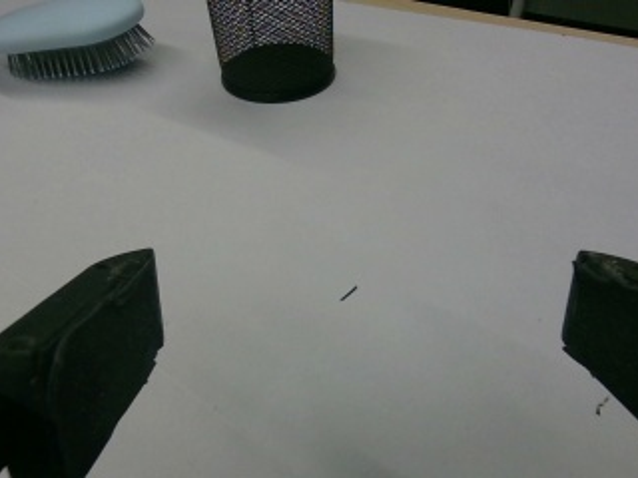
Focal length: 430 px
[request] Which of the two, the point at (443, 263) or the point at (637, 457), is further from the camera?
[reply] The point at (443, 263).
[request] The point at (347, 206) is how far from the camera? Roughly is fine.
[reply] Approx. 216 mm.
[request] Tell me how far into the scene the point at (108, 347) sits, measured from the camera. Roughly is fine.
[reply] Approx. 68 mm.
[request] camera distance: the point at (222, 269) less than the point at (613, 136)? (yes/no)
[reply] Yes.
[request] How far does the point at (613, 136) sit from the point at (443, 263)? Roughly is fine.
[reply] Approx. 151 mm.
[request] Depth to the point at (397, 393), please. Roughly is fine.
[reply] Approx. 149 mm.
